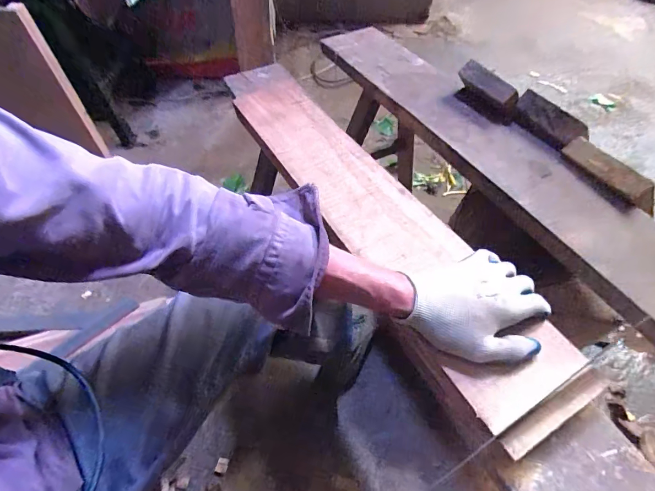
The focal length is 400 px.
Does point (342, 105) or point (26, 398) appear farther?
point (342, 105)

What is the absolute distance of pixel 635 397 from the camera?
2.958 feet

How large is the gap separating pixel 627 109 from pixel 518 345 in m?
1.793

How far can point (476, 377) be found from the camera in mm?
390

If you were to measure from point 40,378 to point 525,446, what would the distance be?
1.643 feet

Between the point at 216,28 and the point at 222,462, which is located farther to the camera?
the point at 216,28

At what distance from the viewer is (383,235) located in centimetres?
50.1

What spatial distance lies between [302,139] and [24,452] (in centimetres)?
50.7

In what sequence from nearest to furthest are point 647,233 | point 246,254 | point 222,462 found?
point 246,254
point 647,233
point 222,462

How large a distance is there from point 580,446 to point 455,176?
3.454 ft

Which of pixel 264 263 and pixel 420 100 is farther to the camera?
pixel 420 100

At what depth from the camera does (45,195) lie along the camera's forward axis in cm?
25.6

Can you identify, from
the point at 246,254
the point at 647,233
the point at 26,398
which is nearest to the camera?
the point at 246,254

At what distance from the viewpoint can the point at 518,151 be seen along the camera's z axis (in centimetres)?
66.8

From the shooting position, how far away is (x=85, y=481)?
1.292 ft

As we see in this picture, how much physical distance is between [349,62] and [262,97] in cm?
24.8

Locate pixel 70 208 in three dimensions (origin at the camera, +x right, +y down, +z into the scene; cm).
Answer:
(-17.2, -2.5, 26.6)

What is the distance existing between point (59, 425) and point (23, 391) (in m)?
0.056

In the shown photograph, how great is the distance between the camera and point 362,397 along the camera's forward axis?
2.789 feet

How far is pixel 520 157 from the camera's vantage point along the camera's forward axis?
0.657m

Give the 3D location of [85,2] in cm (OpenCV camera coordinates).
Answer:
(-62.7, -62.9, 102.5)

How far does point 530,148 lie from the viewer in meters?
0.671

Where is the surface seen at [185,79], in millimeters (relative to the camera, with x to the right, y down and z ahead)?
(-549, -642, 1530)
